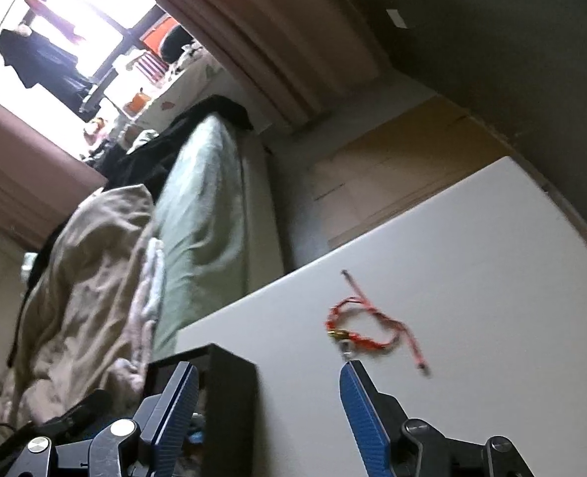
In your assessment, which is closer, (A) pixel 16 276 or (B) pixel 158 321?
(B) pixel 158 321

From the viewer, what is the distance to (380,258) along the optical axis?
257 mm

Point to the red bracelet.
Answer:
[367,329]

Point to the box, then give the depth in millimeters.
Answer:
(230, 416), 207 millimeters

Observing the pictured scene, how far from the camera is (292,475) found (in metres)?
0.177

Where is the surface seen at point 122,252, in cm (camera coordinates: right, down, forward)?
(-34.9, 1.9, 55.8)

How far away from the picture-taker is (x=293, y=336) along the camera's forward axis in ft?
0.860

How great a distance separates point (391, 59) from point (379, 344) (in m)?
1.556

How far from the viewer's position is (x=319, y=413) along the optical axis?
20.2 centimetres

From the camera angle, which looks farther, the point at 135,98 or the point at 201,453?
the point at 135,98

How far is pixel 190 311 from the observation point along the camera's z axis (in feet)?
1.438

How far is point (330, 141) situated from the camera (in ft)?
4.295

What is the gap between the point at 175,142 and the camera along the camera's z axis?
1.018 m

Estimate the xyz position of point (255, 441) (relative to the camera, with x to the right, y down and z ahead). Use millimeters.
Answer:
(-29, 168, 213)

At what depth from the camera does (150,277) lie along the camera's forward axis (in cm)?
50.4

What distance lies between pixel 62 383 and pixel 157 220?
44.3cm

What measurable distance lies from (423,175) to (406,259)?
75.0 cm

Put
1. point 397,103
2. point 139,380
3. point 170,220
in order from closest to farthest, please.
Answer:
point 139,380, point 170,220, point 397,103

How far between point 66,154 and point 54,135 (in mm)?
236
